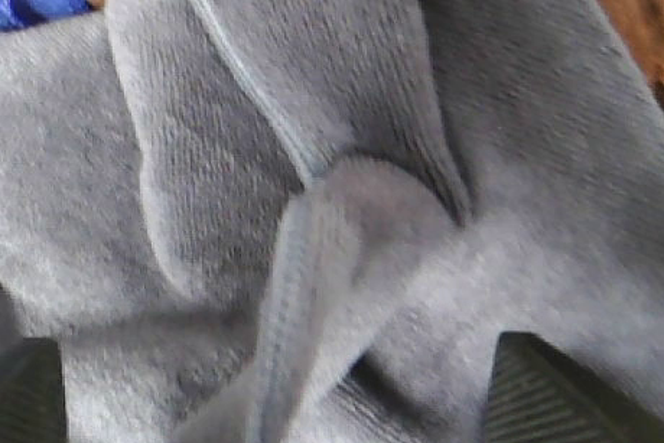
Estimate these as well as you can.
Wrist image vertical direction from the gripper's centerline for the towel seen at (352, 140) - up
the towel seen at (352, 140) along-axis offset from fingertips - 4.2 centimetres
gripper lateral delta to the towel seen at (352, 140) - right 1.7 centimetres
